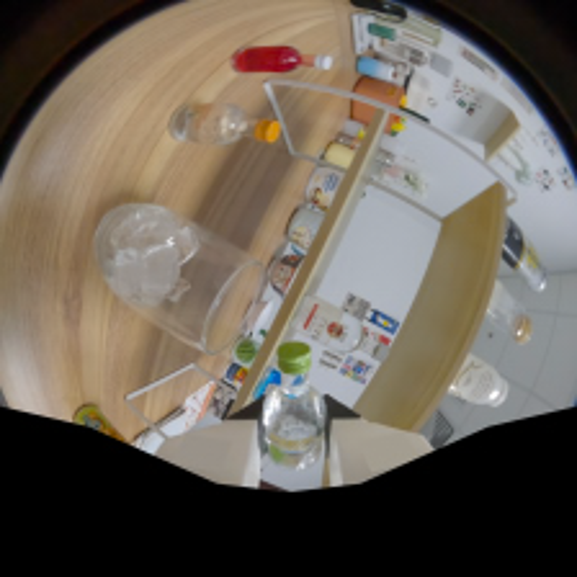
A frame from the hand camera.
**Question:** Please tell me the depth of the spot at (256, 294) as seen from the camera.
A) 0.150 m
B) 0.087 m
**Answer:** A

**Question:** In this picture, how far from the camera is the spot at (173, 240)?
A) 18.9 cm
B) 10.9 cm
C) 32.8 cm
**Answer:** B

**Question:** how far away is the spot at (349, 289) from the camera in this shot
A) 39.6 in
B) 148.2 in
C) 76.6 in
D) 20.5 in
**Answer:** C

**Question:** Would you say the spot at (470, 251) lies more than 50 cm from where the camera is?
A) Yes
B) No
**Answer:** B

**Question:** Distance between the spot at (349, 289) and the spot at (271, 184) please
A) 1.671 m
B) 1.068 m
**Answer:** A

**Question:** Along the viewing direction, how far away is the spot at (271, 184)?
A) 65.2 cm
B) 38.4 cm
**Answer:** B

